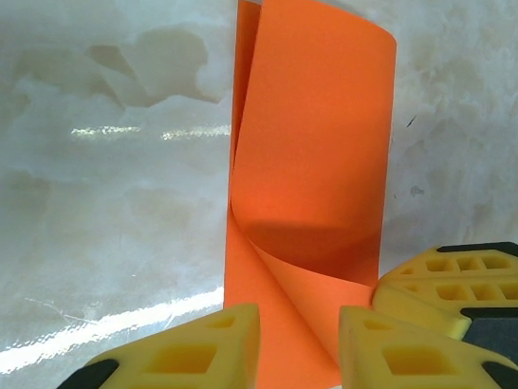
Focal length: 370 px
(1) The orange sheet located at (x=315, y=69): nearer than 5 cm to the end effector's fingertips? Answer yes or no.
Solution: No
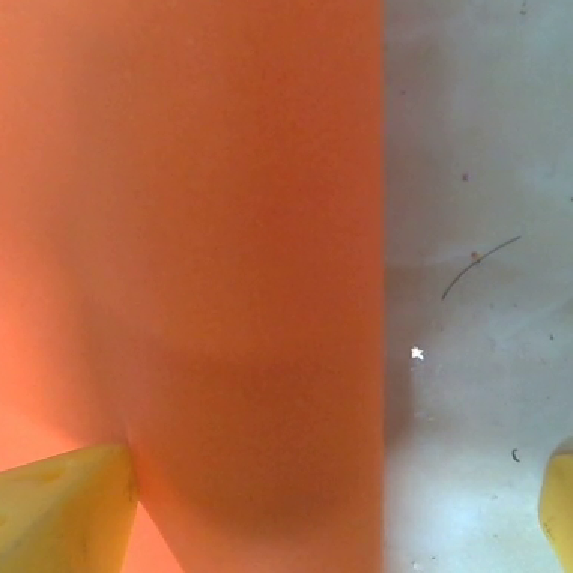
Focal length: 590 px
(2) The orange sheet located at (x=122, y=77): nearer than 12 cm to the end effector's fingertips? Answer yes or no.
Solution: Yes
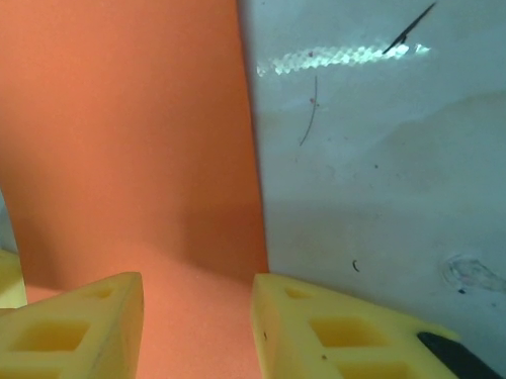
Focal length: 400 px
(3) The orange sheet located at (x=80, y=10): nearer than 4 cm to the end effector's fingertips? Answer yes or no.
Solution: No
